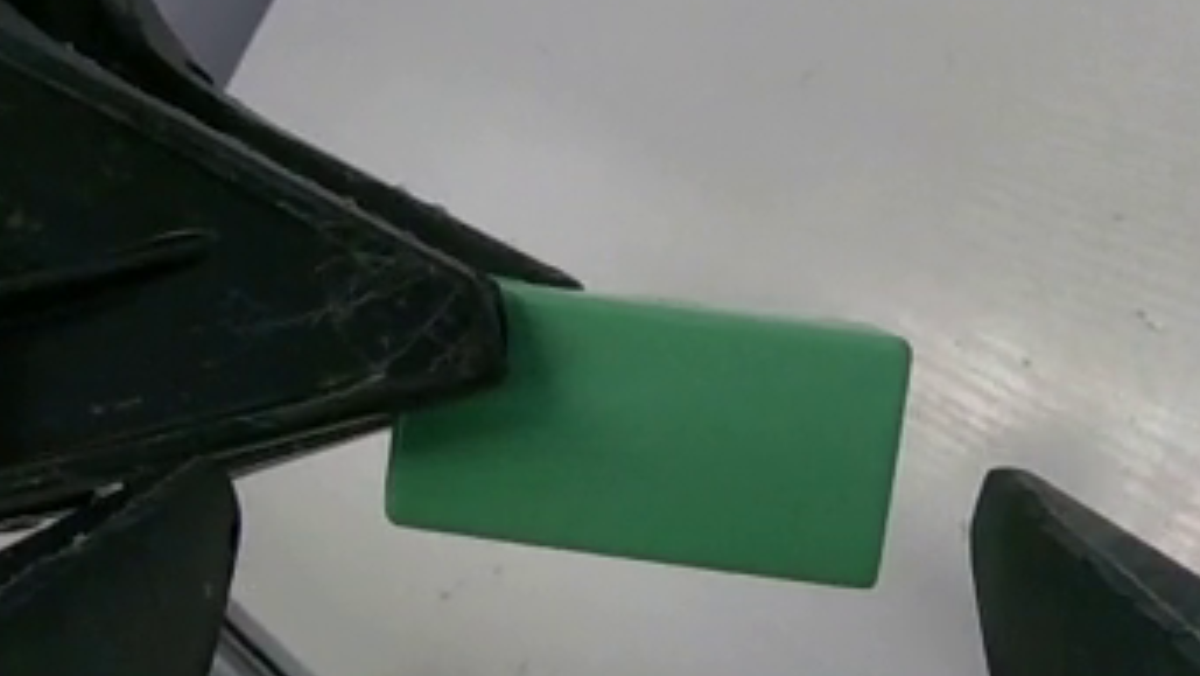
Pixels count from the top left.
Query: What width must the gripper clear to close on the green block @ <655, 432>?
Options: 0.5 inches | 0.3 inches | 2.4 inches | 1.1 inches
Result: 1.1 inches
Query: Estimate the actual length of the green block @ <655, 432>.
Options: 1.1 inches | 2.1 inches
Result: 2.1 inches
Query: the depth at the green block @ <655, 432>?
Options: 9.5 inches | 6.2 inches
Result: 6.2 inches
